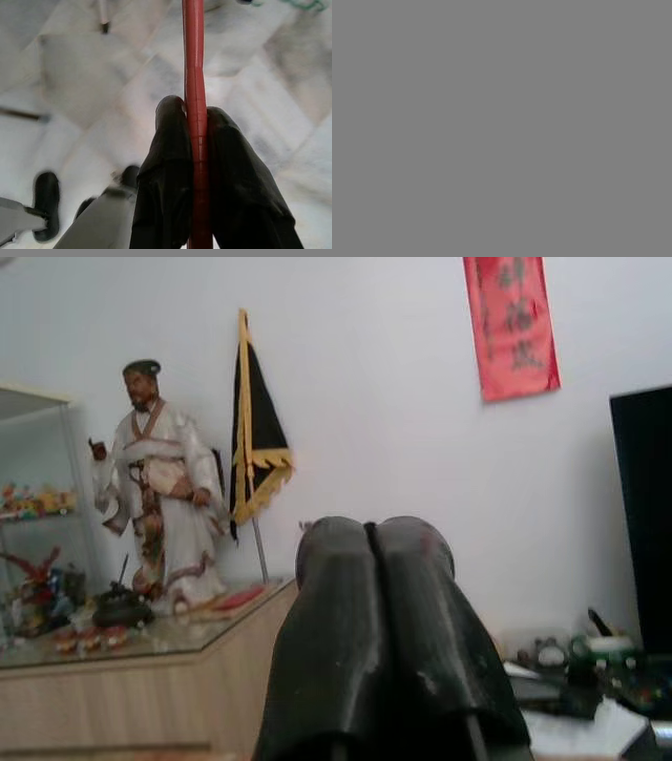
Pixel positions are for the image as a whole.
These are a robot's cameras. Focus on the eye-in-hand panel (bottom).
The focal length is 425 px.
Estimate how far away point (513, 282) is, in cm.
109.7
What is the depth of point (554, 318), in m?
1.078
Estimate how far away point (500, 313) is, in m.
1.109
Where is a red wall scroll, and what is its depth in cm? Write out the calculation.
Pixel: (511, 322)
Edge pixels: (473, 330), (549, 319)
Span in pixels = √((549 − 473)² + (330 − 319)²) = 77 px
Real span ≈ 19.1 cm
Distance from the camera = focal length × real span / span in pixels = 425 × 19.1 / 77 = 105.4 cm
